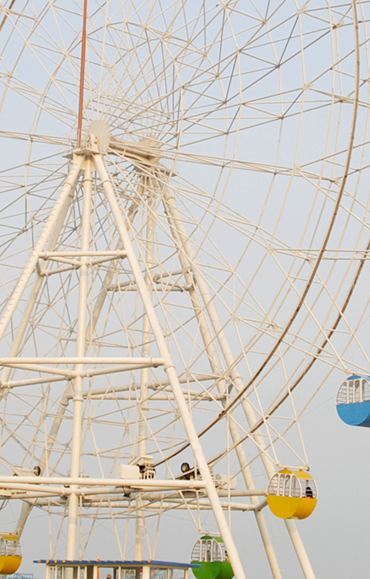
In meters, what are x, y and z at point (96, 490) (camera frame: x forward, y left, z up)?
(31.89, 2.29, -5.16)

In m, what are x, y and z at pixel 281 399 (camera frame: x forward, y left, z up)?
(28.14, -2.20, -2.49)

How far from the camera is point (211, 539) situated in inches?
1086

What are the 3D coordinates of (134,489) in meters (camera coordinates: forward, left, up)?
(29.79, 1.23, -4.81)

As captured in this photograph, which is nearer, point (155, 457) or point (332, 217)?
point (332, 217)

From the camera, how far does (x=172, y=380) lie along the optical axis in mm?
27545

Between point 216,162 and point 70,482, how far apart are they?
26.6ft

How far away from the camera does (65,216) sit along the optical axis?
32109mm

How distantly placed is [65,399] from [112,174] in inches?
282

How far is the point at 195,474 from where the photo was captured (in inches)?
1265

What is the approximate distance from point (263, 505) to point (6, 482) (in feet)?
29.9

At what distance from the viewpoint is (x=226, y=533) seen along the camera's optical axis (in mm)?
26880

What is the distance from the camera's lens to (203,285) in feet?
99.5

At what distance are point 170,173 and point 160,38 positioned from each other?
3382 mm

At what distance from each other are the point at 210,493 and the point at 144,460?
11.1 ft

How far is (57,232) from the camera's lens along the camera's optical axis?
106 feet

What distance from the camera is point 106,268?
1345 inches

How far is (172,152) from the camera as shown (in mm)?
30344

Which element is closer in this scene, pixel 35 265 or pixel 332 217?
pixel 332 217

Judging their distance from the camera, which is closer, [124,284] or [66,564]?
[66,564]

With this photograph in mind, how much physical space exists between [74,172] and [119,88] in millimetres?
2490
